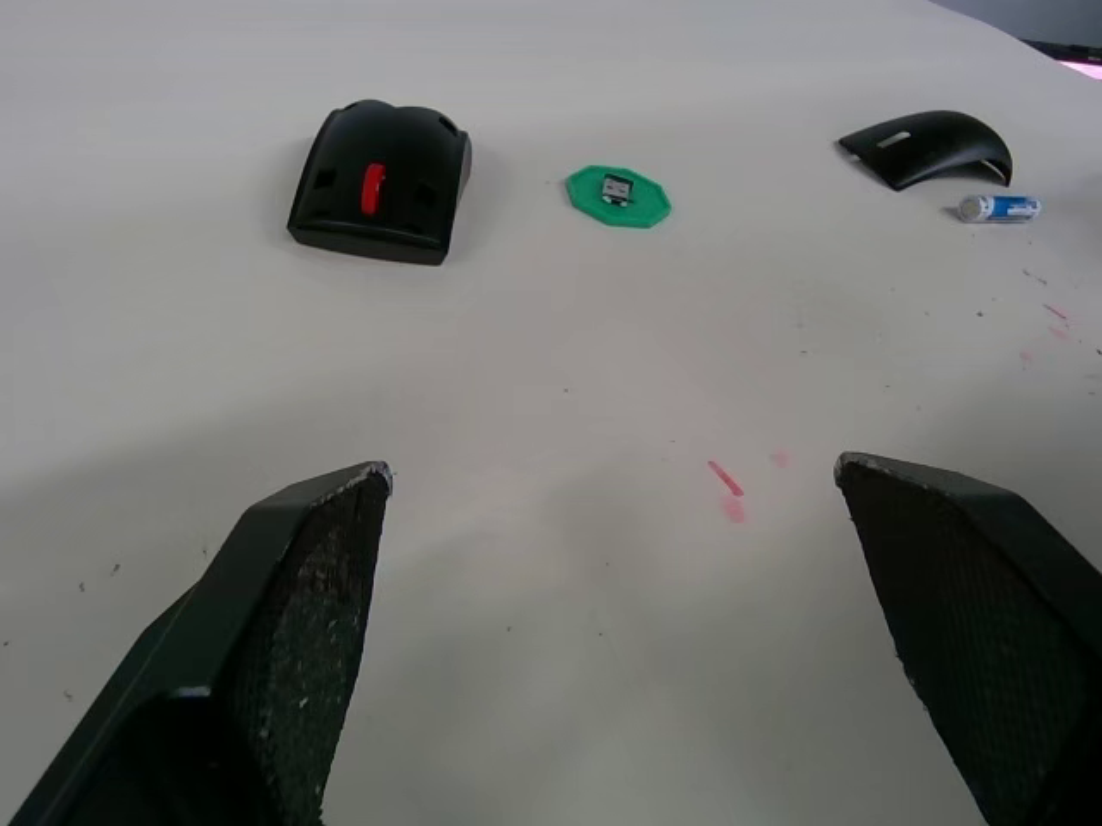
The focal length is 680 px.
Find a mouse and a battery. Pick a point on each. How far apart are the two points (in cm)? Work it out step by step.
Mouse: pixel (388, 167), depth ≈ 25.1 cm
Battery: pixel (977, 207), depth ≈ 37.1 cm
Offset across the image ≈ 29.9 cm
Depth offset = 37.1 - 25.1 = 12.0 cm
Total distance = √(offset across the image² + depth offset²) = √(29.9² + 12.0²) = 32.2 cm
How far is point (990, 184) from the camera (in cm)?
41.6
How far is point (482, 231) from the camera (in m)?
0.283
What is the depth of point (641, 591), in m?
0.177
